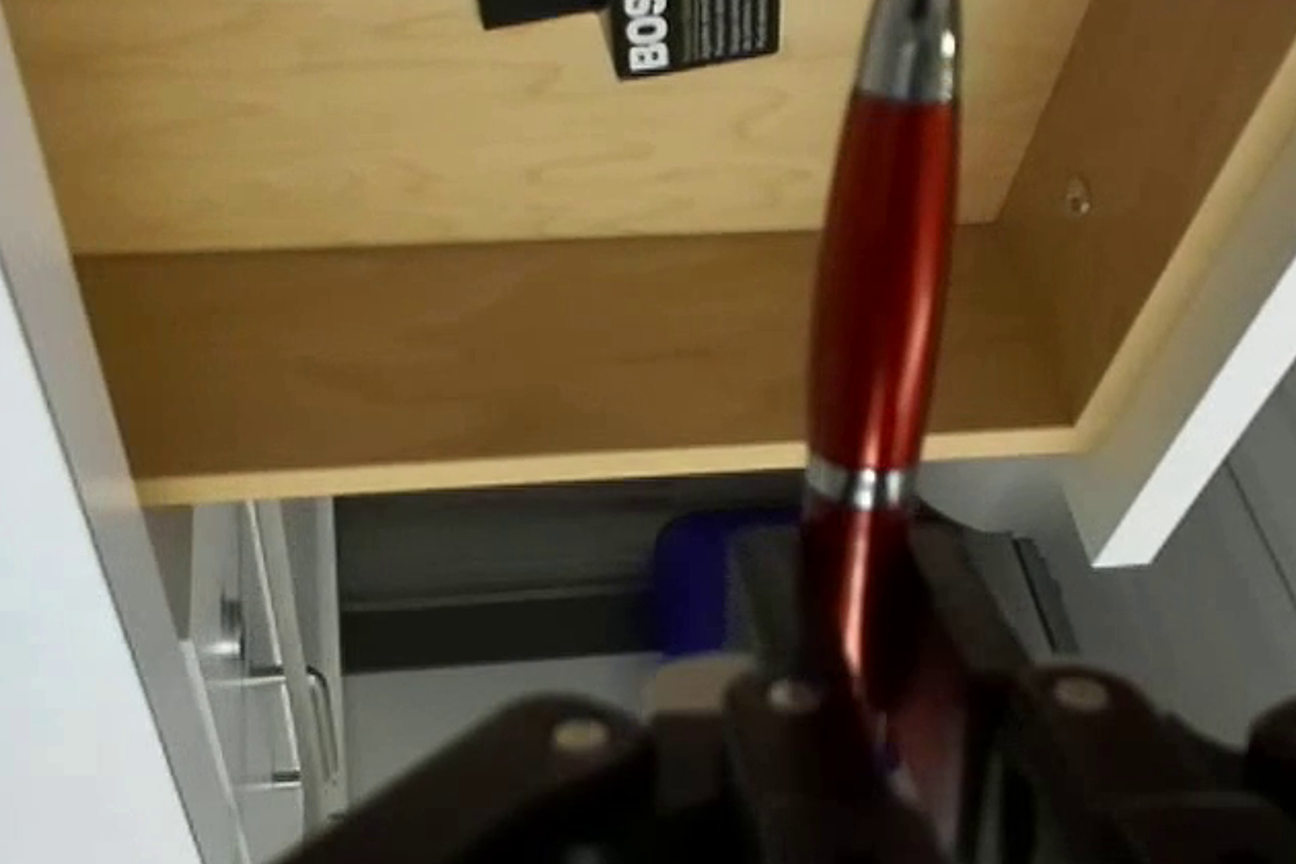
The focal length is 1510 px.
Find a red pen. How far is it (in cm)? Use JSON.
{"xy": [881, 274], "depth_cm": 14.0}
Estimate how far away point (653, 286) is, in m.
0.47
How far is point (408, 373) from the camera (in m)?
0.46
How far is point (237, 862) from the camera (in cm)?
46.4
